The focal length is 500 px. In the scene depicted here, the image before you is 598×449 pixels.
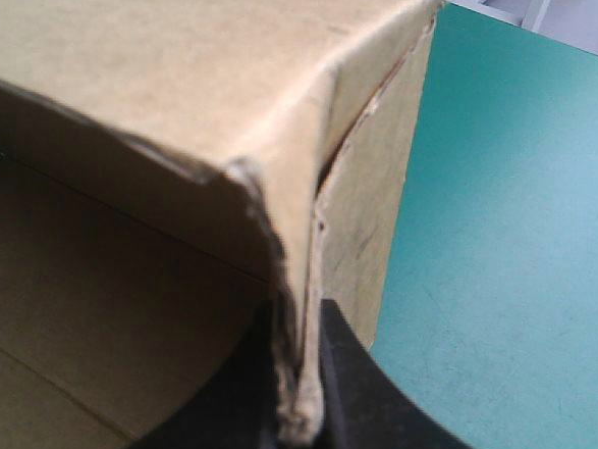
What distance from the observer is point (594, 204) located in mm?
356

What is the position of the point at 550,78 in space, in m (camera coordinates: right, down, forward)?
(0.231, -0.134, 0.463)

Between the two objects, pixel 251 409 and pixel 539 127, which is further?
pixel 539 127

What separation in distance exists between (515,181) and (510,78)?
143 millimetres

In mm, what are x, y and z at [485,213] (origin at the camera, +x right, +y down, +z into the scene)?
(127, -7, 346)

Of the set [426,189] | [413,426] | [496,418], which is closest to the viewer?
[413,426]

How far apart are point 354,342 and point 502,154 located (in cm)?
33.4

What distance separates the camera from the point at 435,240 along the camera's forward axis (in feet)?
1.08

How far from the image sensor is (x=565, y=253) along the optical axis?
0.33 meters

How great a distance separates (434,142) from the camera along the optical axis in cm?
39.6

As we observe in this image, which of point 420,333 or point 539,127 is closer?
point 420,333

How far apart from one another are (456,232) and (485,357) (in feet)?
0.29

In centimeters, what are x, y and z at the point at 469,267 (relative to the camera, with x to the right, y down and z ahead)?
(10.5, 2.7, 31.5)

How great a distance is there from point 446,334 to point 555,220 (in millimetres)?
126

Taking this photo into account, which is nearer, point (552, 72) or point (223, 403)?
point (223, 403)

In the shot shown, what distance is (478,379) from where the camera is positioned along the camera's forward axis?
268 millimetres

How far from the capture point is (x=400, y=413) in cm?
7.5

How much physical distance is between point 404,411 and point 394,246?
0.25 meters

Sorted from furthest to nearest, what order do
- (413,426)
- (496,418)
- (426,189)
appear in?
(426,189)
(496,418)
(413,426)

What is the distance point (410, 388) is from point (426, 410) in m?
0.01

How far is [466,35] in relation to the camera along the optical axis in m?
0.51

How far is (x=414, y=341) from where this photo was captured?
28.0 cm

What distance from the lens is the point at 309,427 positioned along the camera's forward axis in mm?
82
